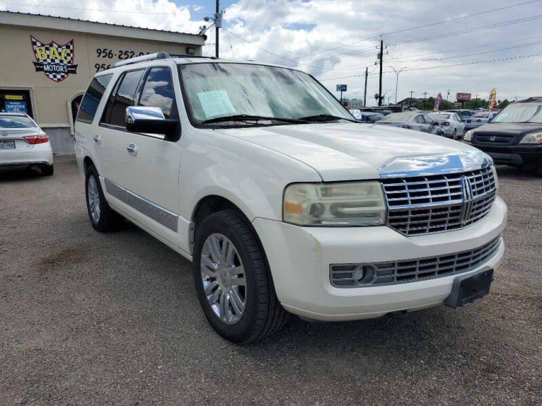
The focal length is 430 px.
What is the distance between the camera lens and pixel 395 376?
244cm

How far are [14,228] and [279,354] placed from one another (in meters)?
4.46

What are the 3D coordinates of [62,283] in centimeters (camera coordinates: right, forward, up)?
(-179, 373, -70)

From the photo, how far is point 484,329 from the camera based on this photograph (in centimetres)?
294

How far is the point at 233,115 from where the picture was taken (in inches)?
123

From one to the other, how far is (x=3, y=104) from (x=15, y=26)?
247 cm

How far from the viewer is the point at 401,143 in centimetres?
266

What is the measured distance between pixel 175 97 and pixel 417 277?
216 centimetres

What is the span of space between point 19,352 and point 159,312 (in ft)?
2.97

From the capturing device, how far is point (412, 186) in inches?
88.5

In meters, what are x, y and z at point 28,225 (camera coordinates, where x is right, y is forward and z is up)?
(-3.17, 5.68, -0.30)

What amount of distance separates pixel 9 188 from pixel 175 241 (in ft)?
22.8

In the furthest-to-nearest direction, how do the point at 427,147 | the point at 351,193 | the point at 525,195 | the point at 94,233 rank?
1. the point at 525,195
2. the point at 94,233
3. the point at 427,147
4. the point at 351,193

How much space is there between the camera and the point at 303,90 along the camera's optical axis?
3781mm

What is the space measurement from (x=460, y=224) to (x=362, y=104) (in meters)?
81.2

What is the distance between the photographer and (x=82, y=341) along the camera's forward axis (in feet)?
9.16

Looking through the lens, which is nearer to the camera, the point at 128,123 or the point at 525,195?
the point at 128,123

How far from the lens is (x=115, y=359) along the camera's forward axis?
2.59 metres

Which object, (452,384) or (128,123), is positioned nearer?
(452,384)

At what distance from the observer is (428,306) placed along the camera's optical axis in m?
2.33

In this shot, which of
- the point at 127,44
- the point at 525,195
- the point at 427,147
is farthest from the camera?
the point at 127,44

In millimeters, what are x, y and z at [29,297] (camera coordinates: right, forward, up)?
(-1924, 3455, -753)

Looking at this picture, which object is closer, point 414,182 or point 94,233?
point 414,182
